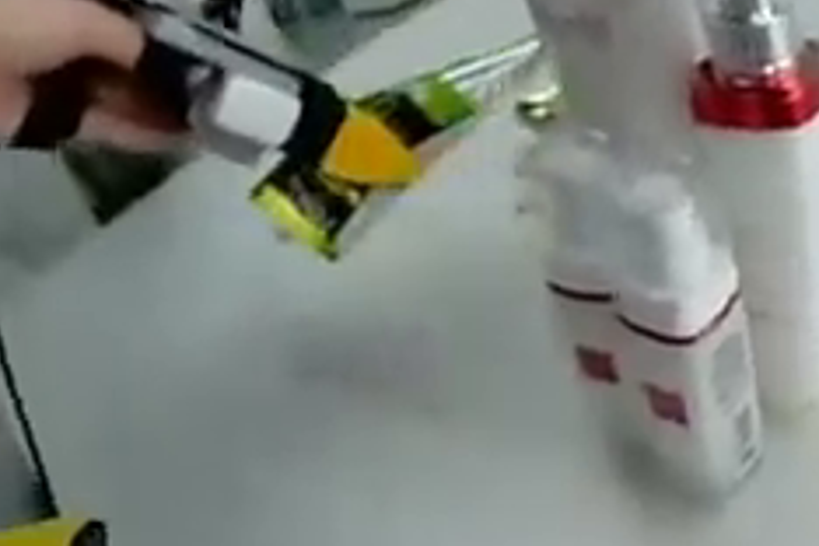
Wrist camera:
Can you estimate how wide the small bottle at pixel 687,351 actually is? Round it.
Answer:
~0.03 m
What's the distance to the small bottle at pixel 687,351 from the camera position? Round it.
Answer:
~0.19 m
